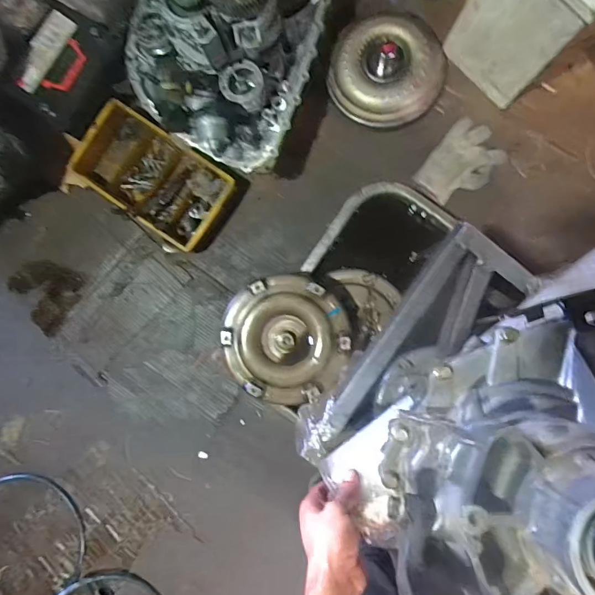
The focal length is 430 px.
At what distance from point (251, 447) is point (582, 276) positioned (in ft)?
2.579

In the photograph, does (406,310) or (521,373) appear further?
(406,310)

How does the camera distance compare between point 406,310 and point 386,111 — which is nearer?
point 406,310

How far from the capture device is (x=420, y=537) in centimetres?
32.8

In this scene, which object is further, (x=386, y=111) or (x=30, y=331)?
(x=30, y=331)

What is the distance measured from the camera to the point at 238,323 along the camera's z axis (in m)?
0.841

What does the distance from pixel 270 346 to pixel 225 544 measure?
1.887 feet

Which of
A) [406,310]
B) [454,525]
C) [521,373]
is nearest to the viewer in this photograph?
[454,525]

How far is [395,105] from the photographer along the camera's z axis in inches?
38.43

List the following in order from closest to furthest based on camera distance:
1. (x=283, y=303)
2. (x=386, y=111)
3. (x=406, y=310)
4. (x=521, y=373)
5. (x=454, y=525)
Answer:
(x=454, y=525), (x=521, y=373), (x=406, y=310), (x=283, y=303), (x=386, y=111)

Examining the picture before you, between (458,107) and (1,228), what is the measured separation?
122.6cm

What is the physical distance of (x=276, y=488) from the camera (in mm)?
1030

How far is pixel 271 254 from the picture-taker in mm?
1049

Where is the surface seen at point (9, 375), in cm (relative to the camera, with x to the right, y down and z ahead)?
(-76.8, 20.7, 115.0)

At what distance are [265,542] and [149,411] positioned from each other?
425mm

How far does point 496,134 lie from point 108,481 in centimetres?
128.2

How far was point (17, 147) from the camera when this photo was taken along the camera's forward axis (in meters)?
0.983

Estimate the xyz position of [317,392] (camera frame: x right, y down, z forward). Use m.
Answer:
(0.039, 0.184, 0.831)

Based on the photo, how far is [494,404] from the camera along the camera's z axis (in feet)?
1.326

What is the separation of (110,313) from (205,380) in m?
0.311

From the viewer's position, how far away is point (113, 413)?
3.620ft

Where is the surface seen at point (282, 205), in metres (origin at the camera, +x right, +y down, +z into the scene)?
(-0.036, -0.223, 1.053)

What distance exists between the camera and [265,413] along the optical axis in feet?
3.380
